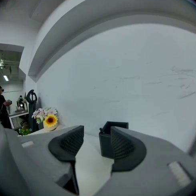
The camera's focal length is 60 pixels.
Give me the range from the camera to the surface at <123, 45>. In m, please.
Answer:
0.197 m
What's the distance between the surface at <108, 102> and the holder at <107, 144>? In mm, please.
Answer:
161 mm
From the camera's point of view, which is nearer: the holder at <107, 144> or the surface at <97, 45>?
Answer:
the holder at <107, 144>
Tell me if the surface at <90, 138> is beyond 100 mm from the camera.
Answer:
yes
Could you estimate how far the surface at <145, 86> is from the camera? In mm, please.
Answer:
191 mm
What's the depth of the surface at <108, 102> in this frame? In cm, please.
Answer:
26.0 cm
